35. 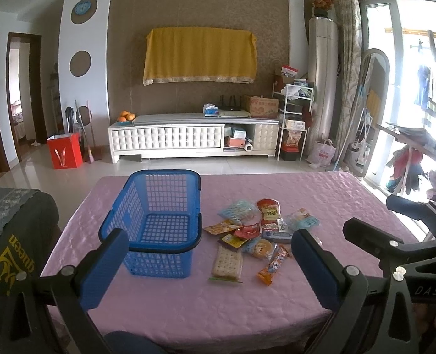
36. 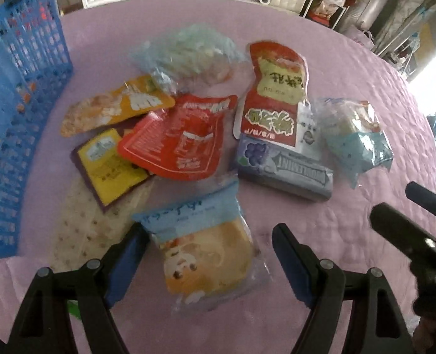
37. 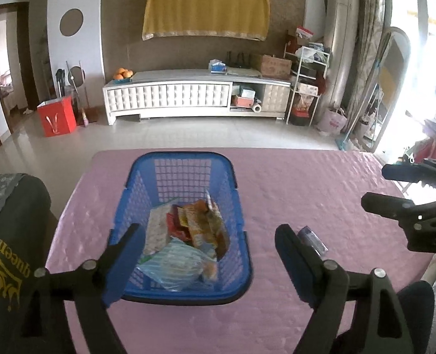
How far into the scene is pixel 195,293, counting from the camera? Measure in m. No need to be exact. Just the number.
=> 0.2
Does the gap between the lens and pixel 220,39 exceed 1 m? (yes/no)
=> Yes
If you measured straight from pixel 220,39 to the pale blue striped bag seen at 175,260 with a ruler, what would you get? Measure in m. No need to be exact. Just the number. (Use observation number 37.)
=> 1.9
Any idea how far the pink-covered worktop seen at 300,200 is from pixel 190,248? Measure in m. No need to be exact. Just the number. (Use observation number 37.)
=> 0.3
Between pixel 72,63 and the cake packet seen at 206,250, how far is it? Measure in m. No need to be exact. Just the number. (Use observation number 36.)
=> 0.2
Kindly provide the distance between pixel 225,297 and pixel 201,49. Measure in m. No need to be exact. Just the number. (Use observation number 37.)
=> 2.0
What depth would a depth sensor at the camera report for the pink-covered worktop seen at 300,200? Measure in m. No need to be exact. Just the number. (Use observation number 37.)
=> 0.5
